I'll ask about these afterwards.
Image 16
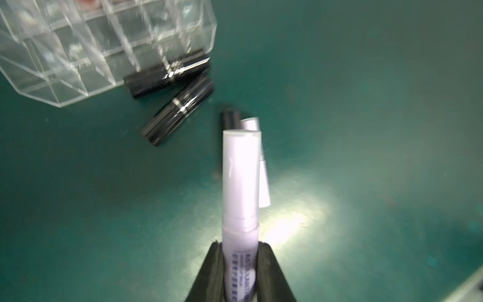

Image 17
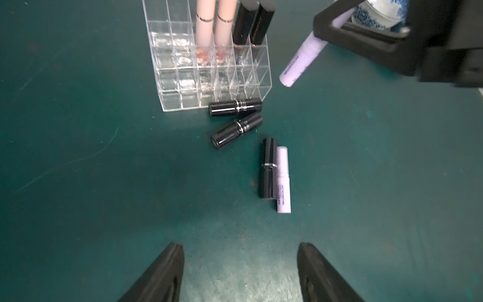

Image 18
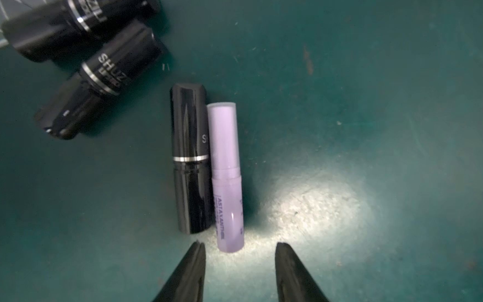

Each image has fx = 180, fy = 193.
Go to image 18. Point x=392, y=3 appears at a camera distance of 11.0 centimetres.
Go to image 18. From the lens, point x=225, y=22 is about 10.9 centimetres away.
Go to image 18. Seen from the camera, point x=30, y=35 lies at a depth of 9.5 centimetres.
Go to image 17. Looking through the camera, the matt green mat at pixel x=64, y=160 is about 19.8 centimetres away.
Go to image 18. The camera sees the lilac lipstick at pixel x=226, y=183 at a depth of 10.5 centimetres.
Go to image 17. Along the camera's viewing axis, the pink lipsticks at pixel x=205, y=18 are 19.8 centimetres out.
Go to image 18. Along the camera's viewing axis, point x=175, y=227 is 12.3 centimetres out.
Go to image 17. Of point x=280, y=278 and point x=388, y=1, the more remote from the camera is point x=388, y=1.
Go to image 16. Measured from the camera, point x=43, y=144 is 15.5 centimetres away.
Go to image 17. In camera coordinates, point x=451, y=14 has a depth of 9.3 centimetres.
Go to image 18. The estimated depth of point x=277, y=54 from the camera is 11.2 centimetres.
